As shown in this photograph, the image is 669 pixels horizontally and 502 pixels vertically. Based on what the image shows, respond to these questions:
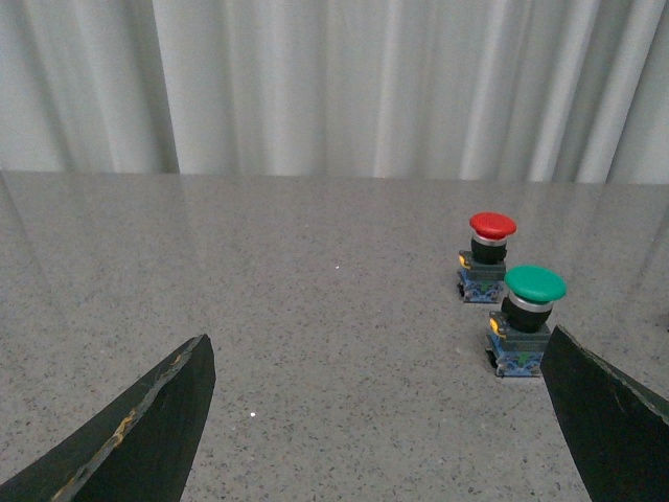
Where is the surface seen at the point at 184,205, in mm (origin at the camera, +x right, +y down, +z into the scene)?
(-200, -69, 557)

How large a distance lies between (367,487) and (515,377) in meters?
0.14

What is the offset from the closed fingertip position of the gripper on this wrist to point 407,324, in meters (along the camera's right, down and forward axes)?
(0.050, 0.038, 0.246)

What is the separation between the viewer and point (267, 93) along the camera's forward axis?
63.0 cm

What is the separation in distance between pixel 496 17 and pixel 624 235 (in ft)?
1.08

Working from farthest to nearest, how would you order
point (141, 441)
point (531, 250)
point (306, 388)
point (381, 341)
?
point (531, 250) > point (381, 341) > point (306, 388) > point (141, 441)

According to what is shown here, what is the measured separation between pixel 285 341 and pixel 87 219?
13.73 inches

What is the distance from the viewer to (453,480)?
0.23 m

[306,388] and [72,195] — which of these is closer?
[306,388]

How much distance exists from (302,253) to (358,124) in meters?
0.30

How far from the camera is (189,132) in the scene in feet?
2.14

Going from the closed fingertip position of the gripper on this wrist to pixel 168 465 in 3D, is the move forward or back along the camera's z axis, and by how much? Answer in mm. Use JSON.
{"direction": "back", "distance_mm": 23}

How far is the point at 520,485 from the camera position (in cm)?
22.7

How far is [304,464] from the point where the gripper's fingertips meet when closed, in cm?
16.9

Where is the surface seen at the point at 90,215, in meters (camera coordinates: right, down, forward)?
(-0.309, -0.052, 0.526)

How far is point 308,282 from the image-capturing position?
1.309 feet

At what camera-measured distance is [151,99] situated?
0.65 metres

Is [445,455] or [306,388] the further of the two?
[306,388]

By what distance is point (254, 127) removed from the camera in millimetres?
669

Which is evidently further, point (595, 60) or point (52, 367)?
point (595, 60)

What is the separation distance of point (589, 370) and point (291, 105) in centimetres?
61.4

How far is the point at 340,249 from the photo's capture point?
45.9 centimetres

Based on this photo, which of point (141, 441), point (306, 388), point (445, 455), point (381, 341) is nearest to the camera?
point (141, 441)

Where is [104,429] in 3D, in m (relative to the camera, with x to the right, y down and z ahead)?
(-0.038, 0.028, 0.067)

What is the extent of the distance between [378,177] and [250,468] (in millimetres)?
524

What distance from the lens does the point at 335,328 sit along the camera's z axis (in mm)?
341

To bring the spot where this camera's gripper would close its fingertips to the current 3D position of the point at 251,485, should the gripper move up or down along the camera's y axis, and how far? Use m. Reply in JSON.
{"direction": "down", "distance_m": 0.105}
